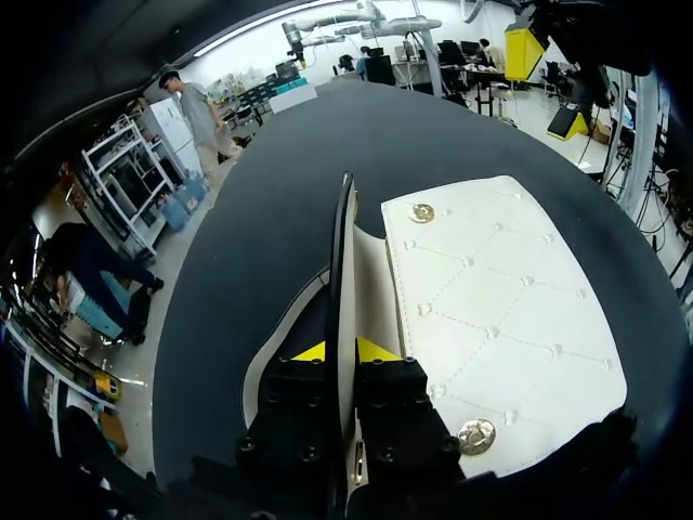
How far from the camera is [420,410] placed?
6.4cm

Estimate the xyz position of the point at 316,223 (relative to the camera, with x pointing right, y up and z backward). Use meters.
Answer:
(-0.038, 0.045, -0.291)

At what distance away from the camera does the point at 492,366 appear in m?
0.12

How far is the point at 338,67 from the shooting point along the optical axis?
376.3 cm

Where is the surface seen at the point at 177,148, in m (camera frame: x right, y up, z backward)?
(-3.399, 2.198, -3.279)

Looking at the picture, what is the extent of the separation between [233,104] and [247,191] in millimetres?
5359

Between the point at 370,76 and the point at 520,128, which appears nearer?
the point at 520,128

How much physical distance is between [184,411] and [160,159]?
4967 millimetres

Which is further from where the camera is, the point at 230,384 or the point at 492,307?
the point at 230,384

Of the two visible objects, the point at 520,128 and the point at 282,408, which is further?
the point at 520,128

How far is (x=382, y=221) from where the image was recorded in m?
0.26

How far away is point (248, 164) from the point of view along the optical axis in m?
0.60

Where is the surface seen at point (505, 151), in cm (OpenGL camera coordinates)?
(27.0, 18.3, -29.0)

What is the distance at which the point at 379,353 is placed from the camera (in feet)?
0.32

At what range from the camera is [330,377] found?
0.08 metres

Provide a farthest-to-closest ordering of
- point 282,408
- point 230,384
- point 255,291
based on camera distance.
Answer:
point 255,291 → point 230,384 → point 282,408

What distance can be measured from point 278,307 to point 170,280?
8.149 ft

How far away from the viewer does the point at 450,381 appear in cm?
11.8

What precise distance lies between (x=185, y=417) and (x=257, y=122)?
529.5cm

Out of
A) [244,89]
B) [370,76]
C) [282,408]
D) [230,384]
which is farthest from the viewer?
[244,89]

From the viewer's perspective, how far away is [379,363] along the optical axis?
3.46 inches

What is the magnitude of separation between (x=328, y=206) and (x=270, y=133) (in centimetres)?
73.6

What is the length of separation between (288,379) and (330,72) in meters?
5.62
